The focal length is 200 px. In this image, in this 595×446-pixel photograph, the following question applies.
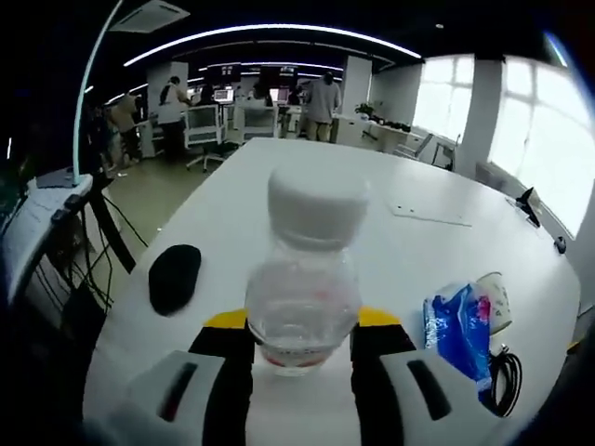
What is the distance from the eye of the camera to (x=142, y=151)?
245.9cm

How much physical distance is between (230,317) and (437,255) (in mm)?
355

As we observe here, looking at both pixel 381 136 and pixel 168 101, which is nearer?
pixel 168 101

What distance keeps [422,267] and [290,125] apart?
10.514ft

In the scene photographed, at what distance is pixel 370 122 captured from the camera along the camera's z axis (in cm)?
283.9

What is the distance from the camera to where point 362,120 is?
2.81 metres

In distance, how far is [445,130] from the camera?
2656 millimetres

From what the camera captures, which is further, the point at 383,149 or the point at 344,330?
the point at 383,149

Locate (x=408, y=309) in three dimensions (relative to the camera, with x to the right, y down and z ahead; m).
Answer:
(0.136, 0.112, 0.207)

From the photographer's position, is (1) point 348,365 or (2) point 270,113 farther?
(2) point 270,113

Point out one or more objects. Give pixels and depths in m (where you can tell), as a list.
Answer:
- flat white strip (429,214): 0.420 m
- clear plastic bottle (302,279)
- blue packet (457,330)

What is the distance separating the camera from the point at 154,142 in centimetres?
245.8

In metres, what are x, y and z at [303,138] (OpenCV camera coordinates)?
(0.016, -1.272, 2.793)

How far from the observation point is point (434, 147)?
112.73 inches

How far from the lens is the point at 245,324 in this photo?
0.286 ft

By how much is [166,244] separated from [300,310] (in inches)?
11.08

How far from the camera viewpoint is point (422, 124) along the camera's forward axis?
10.904 ft

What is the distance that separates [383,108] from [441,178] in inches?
224.54
